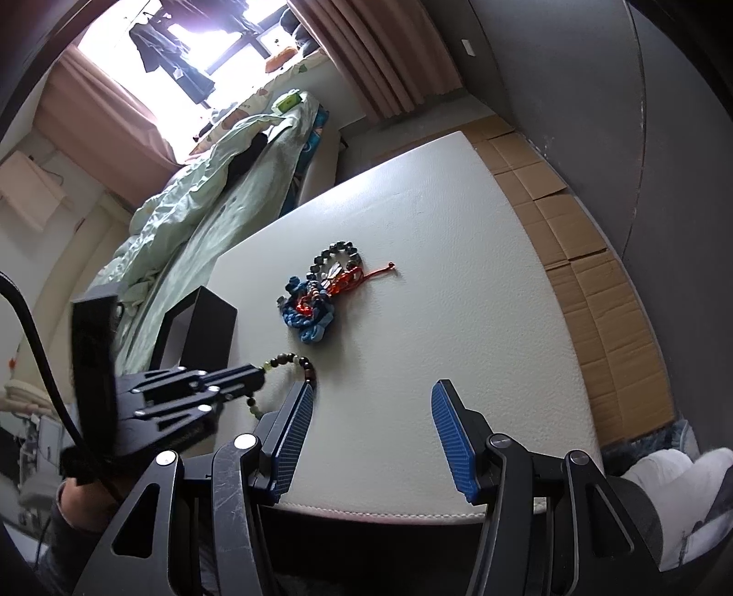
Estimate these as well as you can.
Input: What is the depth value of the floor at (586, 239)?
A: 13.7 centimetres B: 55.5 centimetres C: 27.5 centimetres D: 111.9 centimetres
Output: B
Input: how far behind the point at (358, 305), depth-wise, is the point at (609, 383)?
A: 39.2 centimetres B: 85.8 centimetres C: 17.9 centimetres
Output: C
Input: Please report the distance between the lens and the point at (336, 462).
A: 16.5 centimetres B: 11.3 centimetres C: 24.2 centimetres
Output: A
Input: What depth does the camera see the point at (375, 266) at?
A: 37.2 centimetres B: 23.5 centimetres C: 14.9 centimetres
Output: B
